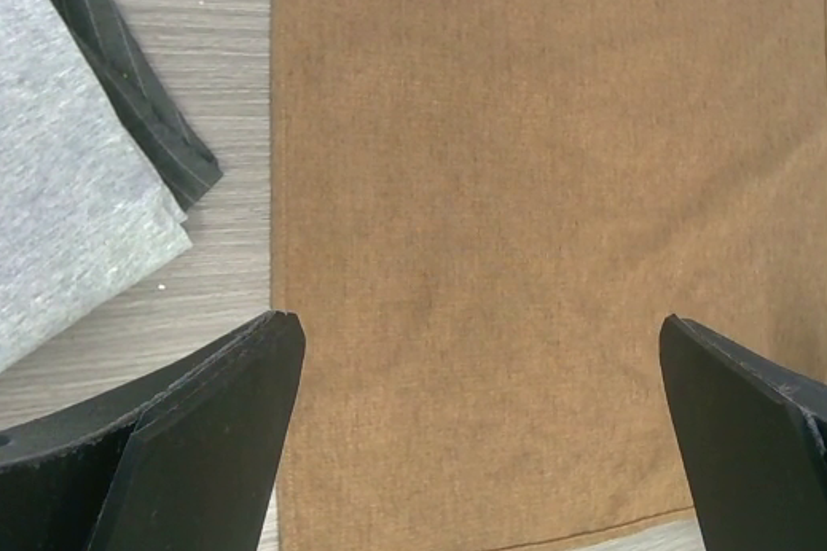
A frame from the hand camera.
(1) Measure the gap from the fingertips to the fabric @ <553, 94>. Report lengths in cm.
Solution: 32.6cm
(2) Along the gripper's pointing direction, would the grey cloth @ <83, 217> lie beyond a 16cm advance?
Solution: no
(3) Relative to my fingertips, how far to the side is the grey cloth @ <83, 217> (cm)?
Solution: left: 18.9cm
